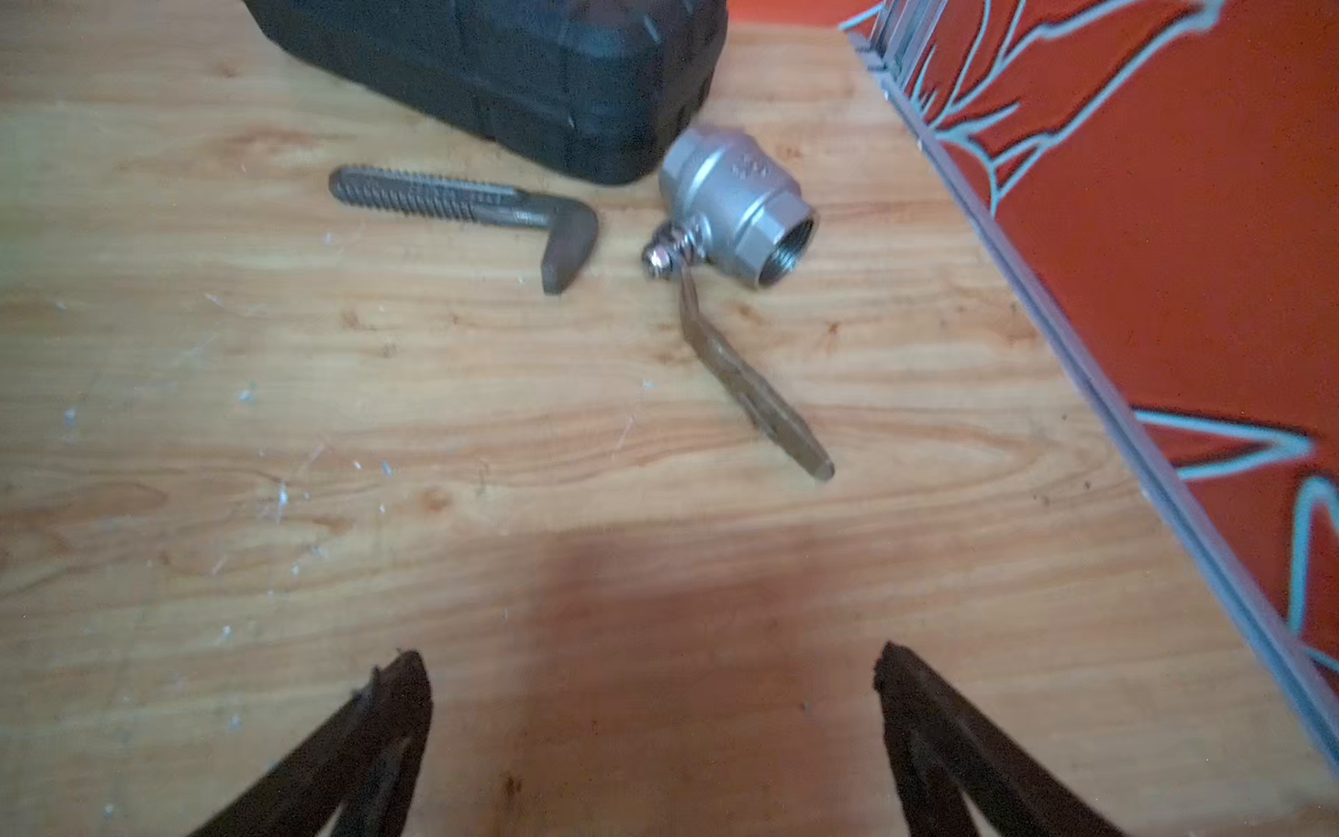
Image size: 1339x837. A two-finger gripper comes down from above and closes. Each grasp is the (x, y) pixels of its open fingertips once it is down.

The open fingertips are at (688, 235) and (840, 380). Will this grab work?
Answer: No

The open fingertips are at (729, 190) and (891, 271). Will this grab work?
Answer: No

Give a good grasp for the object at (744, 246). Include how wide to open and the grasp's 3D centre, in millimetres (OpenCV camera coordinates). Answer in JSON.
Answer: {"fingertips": [[669, 346], [835, 265]], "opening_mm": 89, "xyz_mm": [43, -40, 193]}

